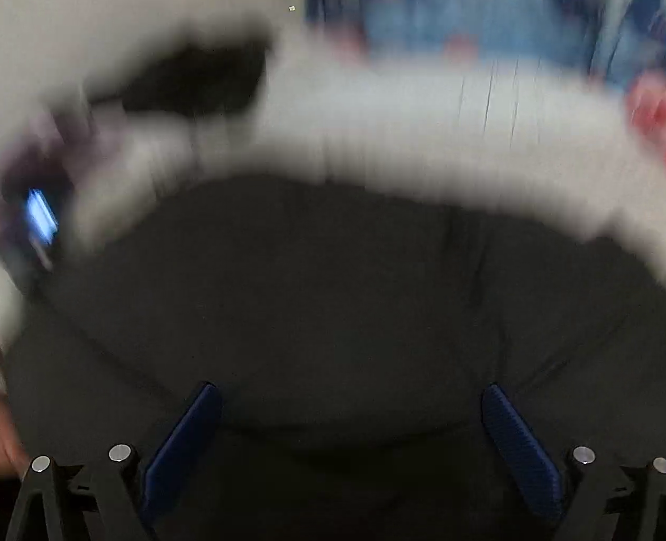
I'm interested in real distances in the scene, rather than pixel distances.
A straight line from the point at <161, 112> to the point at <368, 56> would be 0.606 m long.
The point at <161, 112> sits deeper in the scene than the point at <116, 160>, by 0.143 m.
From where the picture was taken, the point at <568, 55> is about 0.566 m away.
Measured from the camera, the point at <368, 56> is 0.817 m away.
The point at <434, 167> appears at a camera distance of 0.428 m.
